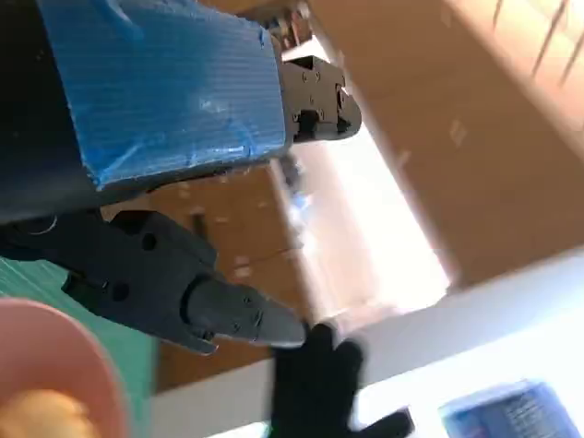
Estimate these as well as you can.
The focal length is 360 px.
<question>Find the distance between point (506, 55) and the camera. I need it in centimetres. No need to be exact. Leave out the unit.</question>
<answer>249</answer>
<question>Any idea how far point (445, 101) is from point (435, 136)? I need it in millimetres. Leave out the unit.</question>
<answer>268</answer>
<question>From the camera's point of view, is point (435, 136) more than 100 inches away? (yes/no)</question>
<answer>no</answer>
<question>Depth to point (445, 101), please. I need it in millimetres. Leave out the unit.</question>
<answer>2122</answer>
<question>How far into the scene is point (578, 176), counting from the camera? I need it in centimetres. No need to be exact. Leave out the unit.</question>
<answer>172</answer>
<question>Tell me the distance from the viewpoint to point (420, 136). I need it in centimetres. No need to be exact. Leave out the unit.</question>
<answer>204</answer>
